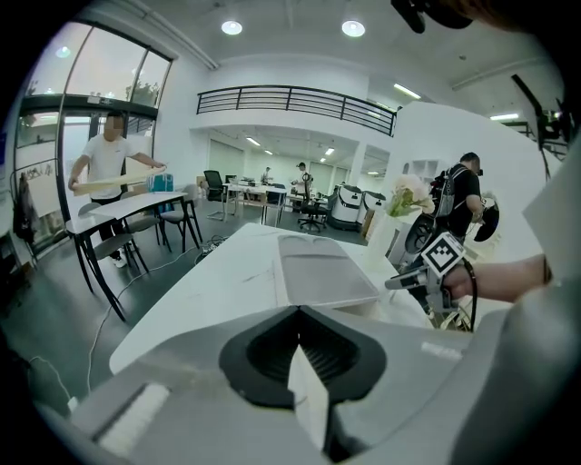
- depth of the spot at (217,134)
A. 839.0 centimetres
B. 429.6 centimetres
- B
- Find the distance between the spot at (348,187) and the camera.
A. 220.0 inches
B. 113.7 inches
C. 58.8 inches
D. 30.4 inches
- B
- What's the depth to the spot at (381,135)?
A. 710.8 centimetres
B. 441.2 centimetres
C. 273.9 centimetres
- C
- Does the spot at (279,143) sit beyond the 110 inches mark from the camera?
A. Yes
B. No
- A
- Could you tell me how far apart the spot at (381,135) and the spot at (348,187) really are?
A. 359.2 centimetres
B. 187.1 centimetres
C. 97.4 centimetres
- B
